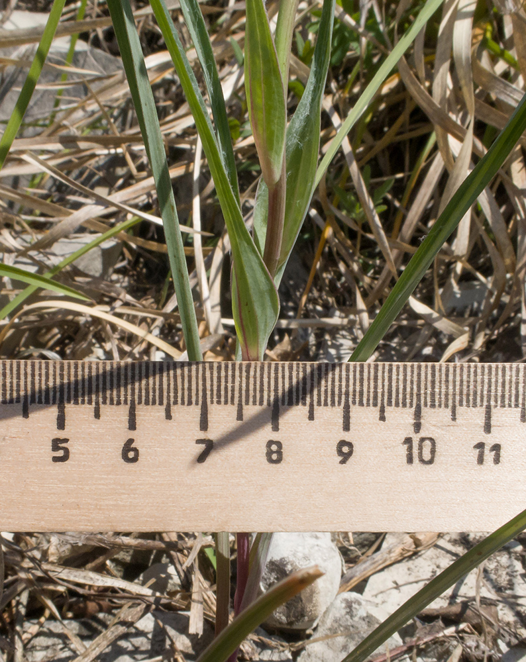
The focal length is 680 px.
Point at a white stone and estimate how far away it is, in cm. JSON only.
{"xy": [296, 560], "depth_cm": 10.2}
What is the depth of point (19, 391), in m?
0.092
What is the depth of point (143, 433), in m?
0.090
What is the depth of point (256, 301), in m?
0.085
